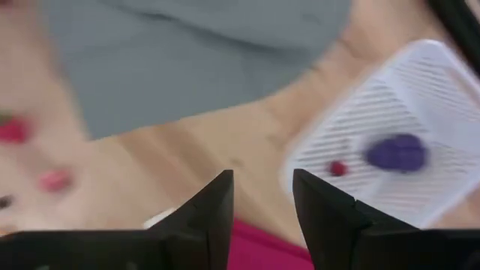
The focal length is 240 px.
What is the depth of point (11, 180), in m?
0.338
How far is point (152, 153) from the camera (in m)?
0.326
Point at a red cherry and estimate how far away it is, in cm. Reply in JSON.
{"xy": [339, 169], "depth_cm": 31.6}
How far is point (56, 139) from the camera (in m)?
0.326
